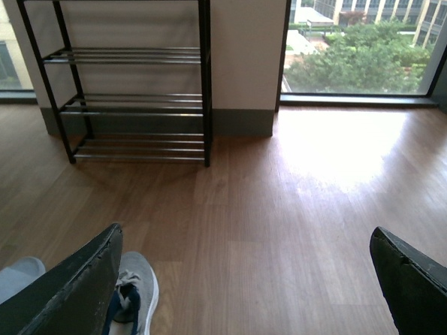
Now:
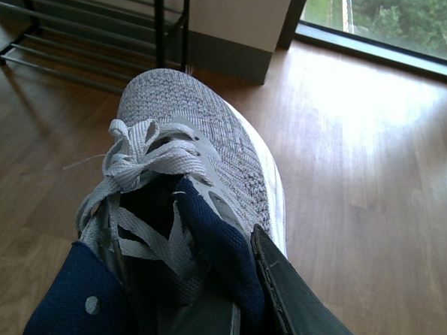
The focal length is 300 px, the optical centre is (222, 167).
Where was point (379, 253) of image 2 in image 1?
hidden
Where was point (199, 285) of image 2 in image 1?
on the gripper
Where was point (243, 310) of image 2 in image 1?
on the gripper
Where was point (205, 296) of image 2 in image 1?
on the gripper
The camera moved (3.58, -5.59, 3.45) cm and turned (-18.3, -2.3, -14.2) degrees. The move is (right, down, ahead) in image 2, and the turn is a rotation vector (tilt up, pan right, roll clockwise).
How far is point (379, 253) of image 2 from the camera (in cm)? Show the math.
Same point in image 1: hidden, so can't triangulate
Depth by eye ≈ 68.4 cm
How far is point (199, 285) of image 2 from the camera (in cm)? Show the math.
Same point in image 1: it moves with the camera, so can't triangulate
Depth by eye ≈ 9.3 cm
